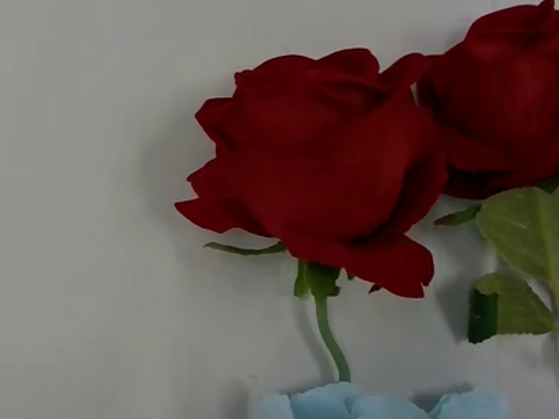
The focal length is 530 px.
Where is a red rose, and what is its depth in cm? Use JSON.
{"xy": [341, 160], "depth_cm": 15.5}
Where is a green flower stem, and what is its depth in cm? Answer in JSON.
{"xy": [322, 327], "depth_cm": 21.6}
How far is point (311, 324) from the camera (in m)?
0.217
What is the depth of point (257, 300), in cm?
21.4
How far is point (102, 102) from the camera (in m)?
0.204
